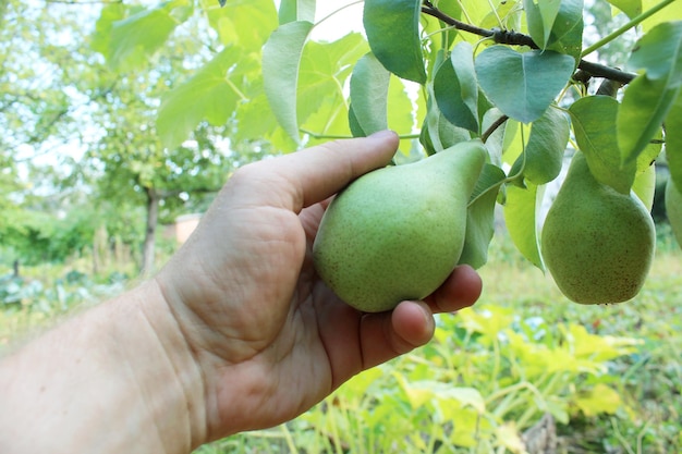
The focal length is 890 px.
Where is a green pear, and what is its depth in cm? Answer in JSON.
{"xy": [398, 230], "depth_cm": 40.6}
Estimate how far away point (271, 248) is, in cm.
47.2
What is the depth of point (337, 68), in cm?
55.1
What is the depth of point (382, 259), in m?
0.407
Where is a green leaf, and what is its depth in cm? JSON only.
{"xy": [284, 72], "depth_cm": 44.7}
